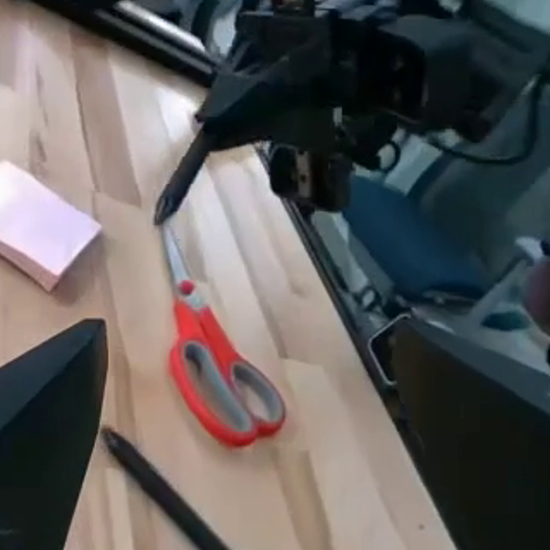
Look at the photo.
If paint floods the photo upward from the bottom, does the pen near (x=133, y=463) stay clear of it longer than the scissors near (x=213, y=373)?

no

If pixels are streamed from the bottom row upward, does the scissors near (x=213, y=373) arrive before the pen near (x=133, y=463)?

no

